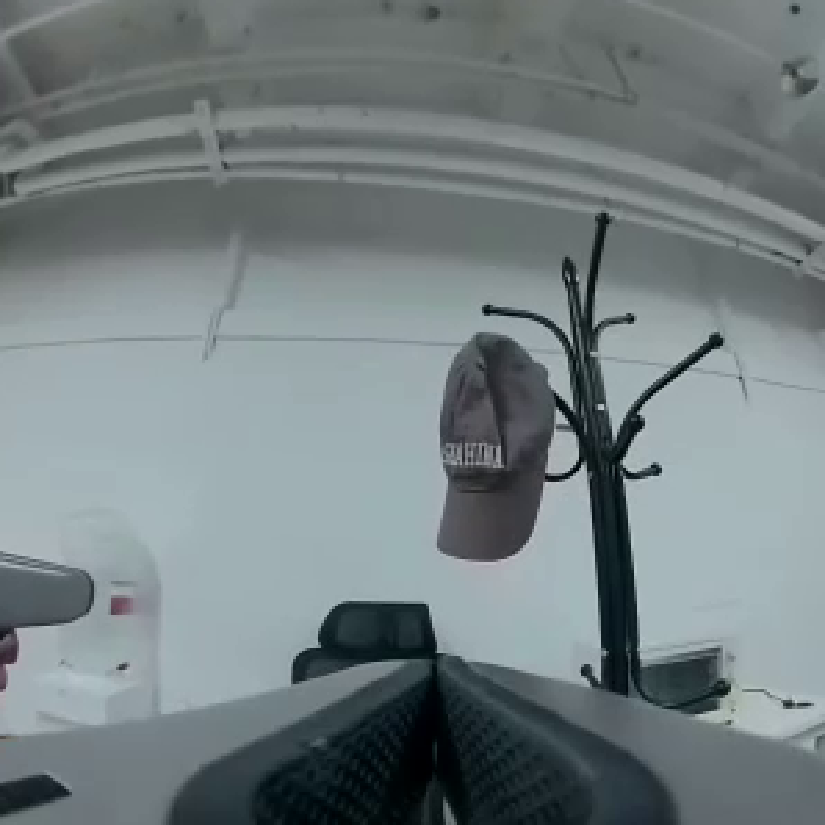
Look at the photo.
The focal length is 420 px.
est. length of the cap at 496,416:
0.291 m
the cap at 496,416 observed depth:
0.497 m
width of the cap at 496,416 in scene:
0.128 m
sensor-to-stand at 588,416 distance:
0.626 m
